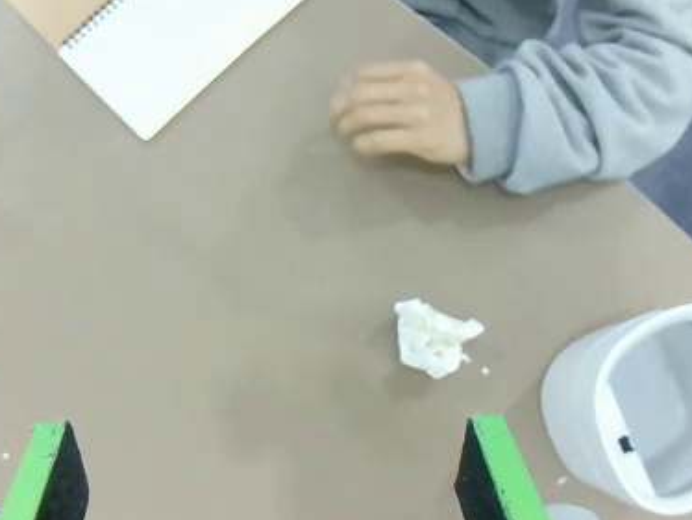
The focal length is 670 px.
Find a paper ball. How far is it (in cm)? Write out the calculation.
Location: (435, 337)
Edges: (396, 328), (466, 353)
Span in pixels = sqrt((466 - 396)^2 + (353 - 328)^2) = 74 px
Real span: about 6.1 cm
Distance from the camera = focal length * real span / span in pixels = 670 * 6.1 / 74 = 55.2 cm
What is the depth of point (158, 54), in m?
0.596
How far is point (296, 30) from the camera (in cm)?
59.7
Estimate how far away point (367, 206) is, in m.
0.567
